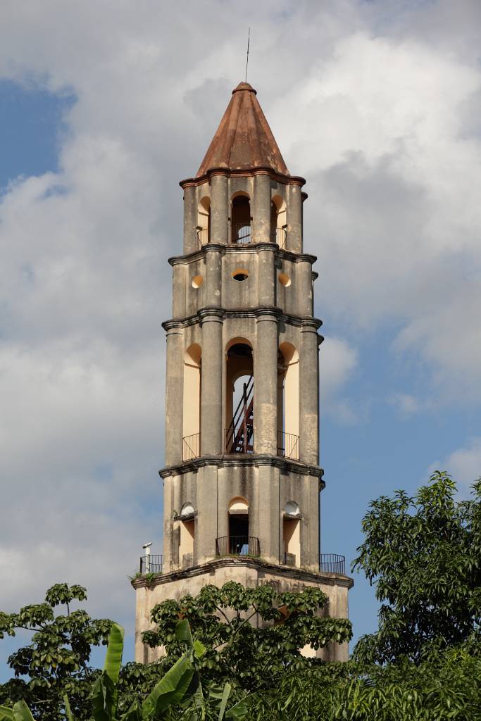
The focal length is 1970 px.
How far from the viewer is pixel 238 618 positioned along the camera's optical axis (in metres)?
50.8

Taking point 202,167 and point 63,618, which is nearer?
point 63,618

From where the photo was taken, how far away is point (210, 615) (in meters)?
51.3

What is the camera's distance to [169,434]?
63.5 metres

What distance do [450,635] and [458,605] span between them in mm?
863

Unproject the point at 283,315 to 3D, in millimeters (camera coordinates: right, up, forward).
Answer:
(1406, 1463, 64375)

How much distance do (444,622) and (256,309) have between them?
55.7 feet

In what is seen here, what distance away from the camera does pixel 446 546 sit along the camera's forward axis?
163ft

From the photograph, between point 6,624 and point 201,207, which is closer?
point 6,624

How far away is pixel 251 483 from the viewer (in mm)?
61562

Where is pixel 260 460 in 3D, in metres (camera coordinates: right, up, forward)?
(0.64, -3.12, 61.53)

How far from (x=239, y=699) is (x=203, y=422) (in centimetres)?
1852

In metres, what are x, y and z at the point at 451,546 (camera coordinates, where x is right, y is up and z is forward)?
(5.32, -4.71, 49.75)

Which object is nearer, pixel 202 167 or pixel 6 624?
pixel 6 624

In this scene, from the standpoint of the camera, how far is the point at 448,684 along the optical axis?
41.5 meters

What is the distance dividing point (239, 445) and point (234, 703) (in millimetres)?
19624

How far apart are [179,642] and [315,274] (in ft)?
64.1

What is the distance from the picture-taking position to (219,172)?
65.9 metres

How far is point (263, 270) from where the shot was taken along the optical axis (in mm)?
64312

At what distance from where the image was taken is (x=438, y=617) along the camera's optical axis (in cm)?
4947

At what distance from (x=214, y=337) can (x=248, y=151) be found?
7690 mm
